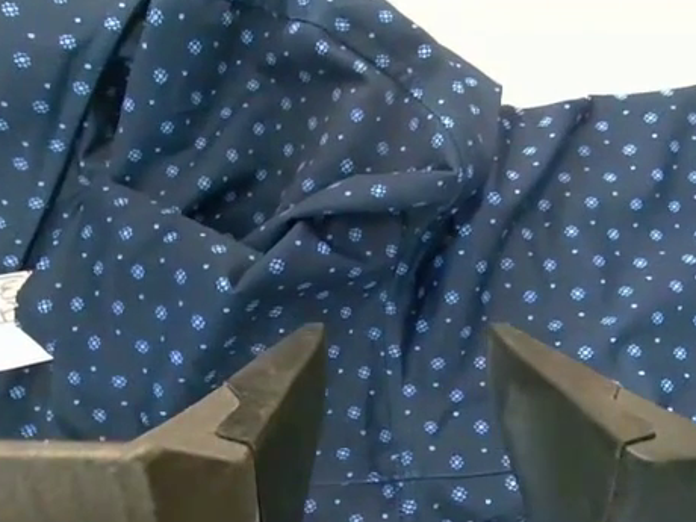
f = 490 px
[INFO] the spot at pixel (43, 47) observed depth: 0.184 m
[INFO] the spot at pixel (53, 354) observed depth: 0.181 m
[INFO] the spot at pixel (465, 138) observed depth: 0.179 m
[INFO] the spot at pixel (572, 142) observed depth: 0.197 m
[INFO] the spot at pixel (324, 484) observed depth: 0.188 m
